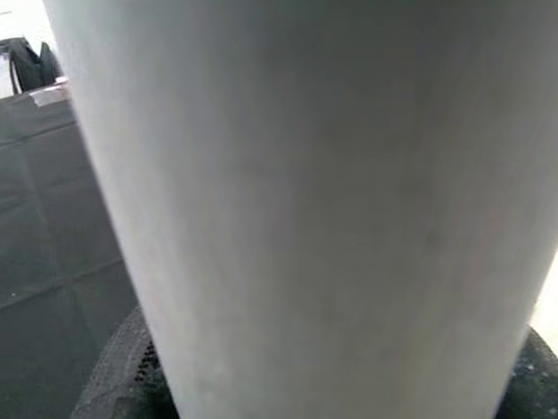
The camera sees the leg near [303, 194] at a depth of 4cm.
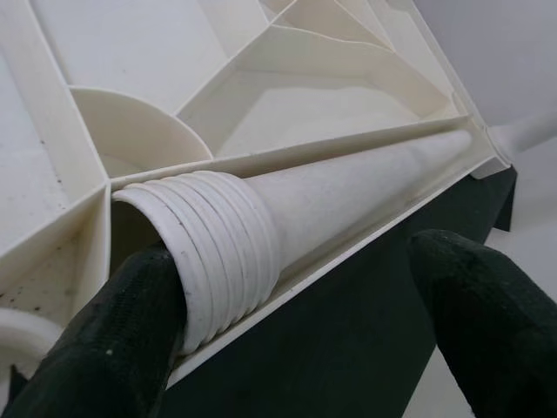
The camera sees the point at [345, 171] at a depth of 14cm.
